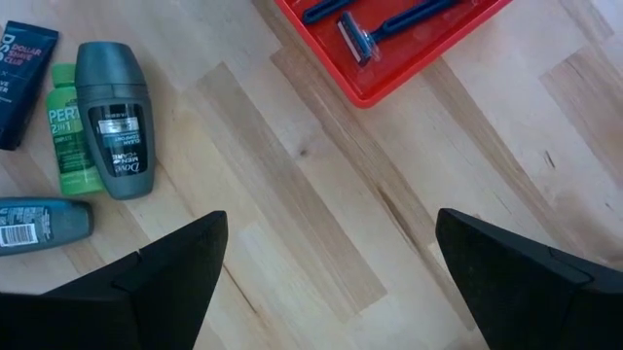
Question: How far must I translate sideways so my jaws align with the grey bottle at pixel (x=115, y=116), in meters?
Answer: left 0.144m

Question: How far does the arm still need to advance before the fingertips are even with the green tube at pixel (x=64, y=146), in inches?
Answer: around 4.9in

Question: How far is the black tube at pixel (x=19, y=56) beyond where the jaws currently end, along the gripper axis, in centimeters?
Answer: around 16.6cm

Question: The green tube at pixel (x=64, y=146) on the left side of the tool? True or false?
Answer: true

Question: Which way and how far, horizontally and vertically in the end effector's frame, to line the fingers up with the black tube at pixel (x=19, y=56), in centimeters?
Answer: left 23.9cm / up 5.6cm

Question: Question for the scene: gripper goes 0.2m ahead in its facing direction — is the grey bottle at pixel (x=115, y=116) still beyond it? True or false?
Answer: false

